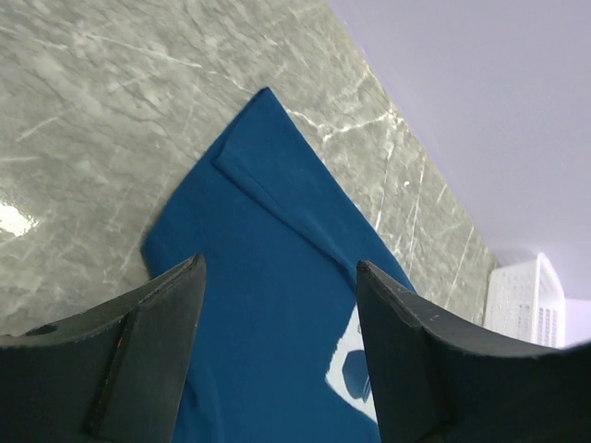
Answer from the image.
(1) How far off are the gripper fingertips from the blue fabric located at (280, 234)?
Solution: I'd put it at 226 mm.
